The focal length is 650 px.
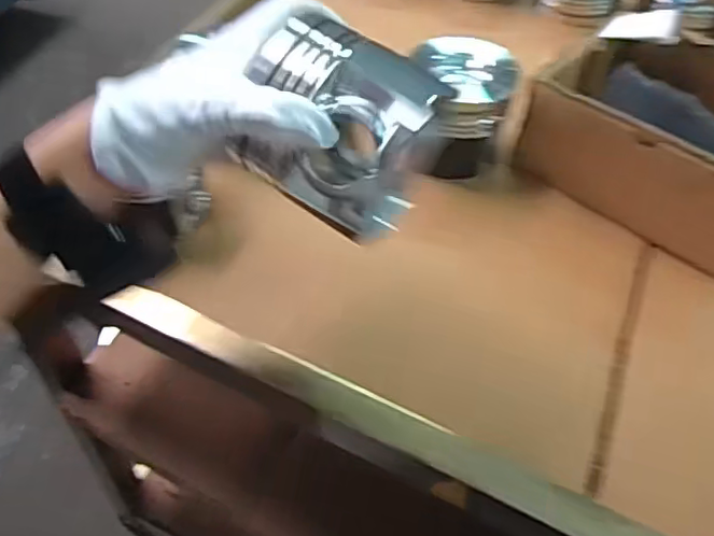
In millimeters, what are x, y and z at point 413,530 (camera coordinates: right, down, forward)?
(45, 234, 634)

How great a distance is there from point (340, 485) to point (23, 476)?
4.180 feet

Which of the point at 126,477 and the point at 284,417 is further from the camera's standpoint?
the point at 126,477

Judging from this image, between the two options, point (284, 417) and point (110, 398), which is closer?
point (284, 417)

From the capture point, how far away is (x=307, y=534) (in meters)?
0.632

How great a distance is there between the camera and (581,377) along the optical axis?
0.500 m

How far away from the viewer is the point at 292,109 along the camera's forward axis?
0.940 feet

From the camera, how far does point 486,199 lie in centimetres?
58.2

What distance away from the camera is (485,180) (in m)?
0.592

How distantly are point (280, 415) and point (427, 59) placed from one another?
338 millimetres

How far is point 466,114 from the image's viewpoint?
1.828 feet

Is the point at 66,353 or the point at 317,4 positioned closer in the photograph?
the point at 317,4

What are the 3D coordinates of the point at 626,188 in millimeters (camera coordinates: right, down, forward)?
(203, -63, 539)

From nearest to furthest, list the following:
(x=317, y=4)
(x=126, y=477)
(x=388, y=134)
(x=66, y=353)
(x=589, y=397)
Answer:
(x=388, y=134) < (x=317, y=4) < (x=589, y=397) < (x=66, y=353) < (x=126, y=477)

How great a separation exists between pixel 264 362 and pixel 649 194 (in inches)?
12.50

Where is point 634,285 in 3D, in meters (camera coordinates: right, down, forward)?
(0.204, 0.011, 0.535)

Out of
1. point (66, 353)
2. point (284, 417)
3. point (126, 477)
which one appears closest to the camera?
point (284, 417)

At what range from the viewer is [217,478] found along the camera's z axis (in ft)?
2.093

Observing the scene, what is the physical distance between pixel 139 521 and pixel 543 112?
77.0 cm

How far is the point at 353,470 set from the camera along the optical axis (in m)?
0.621

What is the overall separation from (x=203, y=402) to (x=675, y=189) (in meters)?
0.445

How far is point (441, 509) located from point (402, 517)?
0.036 metres

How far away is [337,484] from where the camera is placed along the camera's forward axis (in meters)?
0.624
